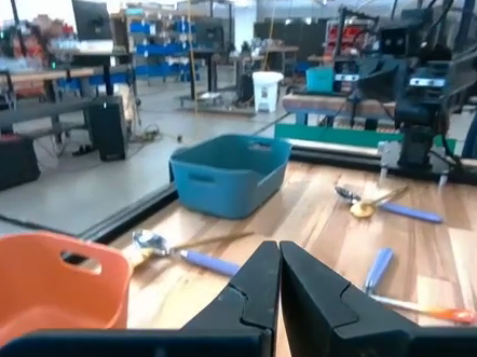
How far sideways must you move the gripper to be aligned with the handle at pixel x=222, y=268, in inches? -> 1.6 inches left.
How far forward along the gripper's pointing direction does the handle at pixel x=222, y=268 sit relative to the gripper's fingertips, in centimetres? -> Estimated 24.9 centimetres.
